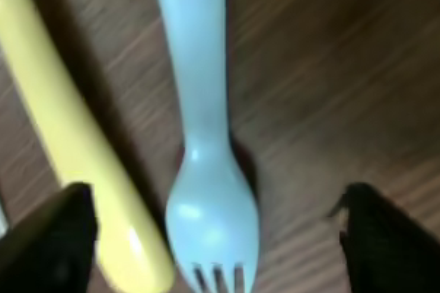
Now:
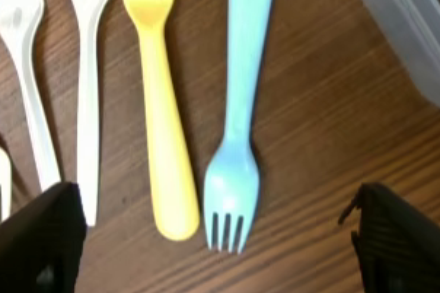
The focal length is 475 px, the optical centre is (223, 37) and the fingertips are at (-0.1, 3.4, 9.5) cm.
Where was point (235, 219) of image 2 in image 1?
[229, 271]
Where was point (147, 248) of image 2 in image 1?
out of view
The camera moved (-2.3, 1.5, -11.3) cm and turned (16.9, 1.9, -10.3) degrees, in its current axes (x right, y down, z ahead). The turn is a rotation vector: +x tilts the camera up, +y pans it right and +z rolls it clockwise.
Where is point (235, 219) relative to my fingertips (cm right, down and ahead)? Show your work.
Same point in image 1: (229, 271)
Lens distortion: small
With the camera's turn undone = (229, 271) rotated by (-16.9, -1.9, 10.3) degrees = (147, 477)
Parallax in y = 477 − 219 = 258 px
Pixels from centre = 477 − 37 = 440 px
Depth = (focal length × move down − pixels from centre × move ahead) / parallax = (475 × 1.5 − 440 × (-11.3)) / 258 = (712.5 − (-4972)) / 258 = 5684.5 / 258 = 22.0 cm
Right of the camera = (x − centre x) × depth / focal length = (235 − 223) × 22.0 / 475 = 0.6 cm
Down from the camera = (y − centre y) × depth / focal length = (219 − 37) × 22.0 / 475 = 8.4 cm
From the fingertips = (right, down, depth) − fingertips = (0.6, 8.4, 22.0) − (-0.1, 3.4, 9.5) = (0.7, 5.0, 12.5) cm
Between the fingers? no
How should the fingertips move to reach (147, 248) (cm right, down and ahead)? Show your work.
Same point in image 1: out of view, so can't triangulate
Estimated depth ≈ 23.6 cm
Right of the camera = (x − centre x) × depth / focal length = (147 − 223) × 23.6 / 475 = -3.8 cm
Down from the camera = (y − centre y) × depth / focal length = (248 − 37) × 23.6 / 475 = 10.5 cm
From the fingertips = (right, down, depth) − fingertips = (-3.8, 10.5, 23.6) − (-0.1, 3.4, 9.5) = (-3.7, 7.1, 14.1) cm
Between the fingers? no
